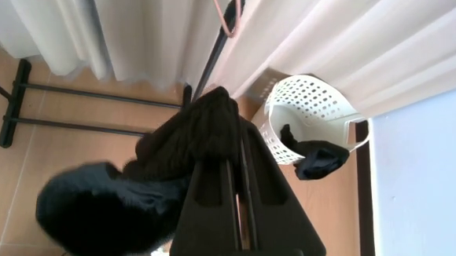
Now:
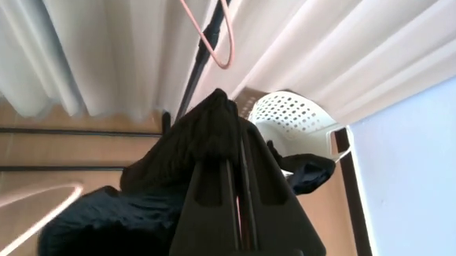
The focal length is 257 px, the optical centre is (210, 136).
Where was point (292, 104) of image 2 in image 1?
[314, 90]
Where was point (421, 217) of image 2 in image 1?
[430, 217]
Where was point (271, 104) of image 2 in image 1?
[293, 88]
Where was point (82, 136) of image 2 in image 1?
[107, 100]
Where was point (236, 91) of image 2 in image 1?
[258, 70]
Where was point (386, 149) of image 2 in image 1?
[405, 146]
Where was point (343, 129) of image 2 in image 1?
[365, 121]
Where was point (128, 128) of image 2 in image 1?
[151, 97]
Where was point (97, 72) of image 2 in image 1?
[126, 39]
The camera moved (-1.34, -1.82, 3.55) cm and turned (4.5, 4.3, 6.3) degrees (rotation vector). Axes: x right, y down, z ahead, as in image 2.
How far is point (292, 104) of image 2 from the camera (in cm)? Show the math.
Match in image 1: (314, 90)
Lens distortion: small
Corrected for the turn = (314, 90) rotated by (-4.5, -4.3, -6.3) degrees = (287, 102)
Disparity in x = 287 - 292 = -5 px, too small to triangulate
Depth by eye ≈ 123.0 cm
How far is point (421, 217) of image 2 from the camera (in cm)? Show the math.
Match in image 1: (430, 217)
Lens distortion: small
Corrected for the turn = (430, 217) rotated by (-4.5, -4.3, -6.3) degrees = (411, 211)
Disparity in x = 411 - 421 = -10 px
Pixels from centre = 411 - 210 = 201 px
Depth = (focal length * move right - pixels from centre * move ahead) / disparity = (257 * (-1.34) - 201 * 3.55) / (-10) = (-344.38 - 713.55) / (-10) = -1057.93 / (-10) = 105.8 cm
